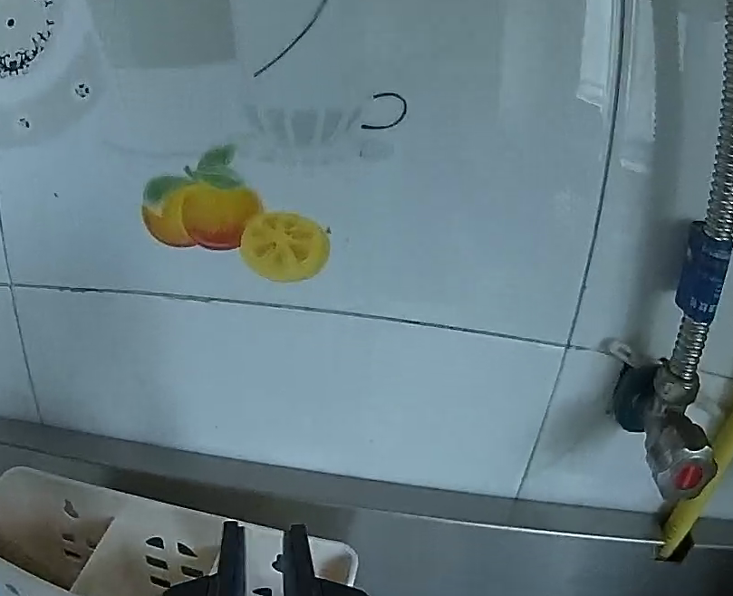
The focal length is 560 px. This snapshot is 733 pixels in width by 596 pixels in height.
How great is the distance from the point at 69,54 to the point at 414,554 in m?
0.35

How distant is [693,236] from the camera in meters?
0.24

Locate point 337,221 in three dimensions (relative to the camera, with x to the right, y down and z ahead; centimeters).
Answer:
(-1.3, -3.8, 27.4)

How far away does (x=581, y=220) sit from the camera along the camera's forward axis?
26.4 cm

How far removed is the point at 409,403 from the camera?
0.31m

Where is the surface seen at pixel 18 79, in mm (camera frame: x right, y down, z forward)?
(-180, -131, 248)

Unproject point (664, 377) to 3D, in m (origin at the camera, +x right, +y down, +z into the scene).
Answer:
(0.156, 0.033, 0.259)

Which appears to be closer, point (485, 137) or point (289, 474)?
point (485, 137)

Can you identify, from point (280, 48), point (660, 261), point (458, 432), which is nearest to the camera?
point (280, 48)

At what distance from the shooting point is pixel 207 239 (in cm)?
28.2

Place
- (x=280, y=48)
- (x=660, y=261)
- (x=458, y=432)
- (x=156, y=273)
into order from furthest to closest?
(x=458, y=432)
(x=156, y=273)
(x=660, y=261)
(x=280, y=48)

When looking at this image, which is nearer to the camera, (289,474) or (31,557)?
(31,557)

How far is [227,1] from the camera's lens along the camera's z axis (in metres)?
0.23

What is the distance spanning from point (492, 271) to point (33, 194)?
0.25m

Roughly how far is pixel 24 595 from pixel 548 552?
0.31 meters

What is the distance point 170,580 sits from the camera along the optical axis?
0.883ft

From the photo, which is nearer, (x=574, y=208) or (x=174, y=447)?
(x=574, y=208)

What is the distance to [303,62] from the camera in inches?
9.65

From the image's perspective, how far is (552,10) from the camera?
22.7cm

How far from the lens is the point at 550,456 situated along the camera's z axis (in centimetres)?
31.8

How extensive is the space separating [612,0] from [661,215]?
0.354 ft

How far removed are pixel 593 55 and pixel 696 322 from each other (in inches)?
5.19

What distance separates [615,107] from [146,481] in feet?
1.13
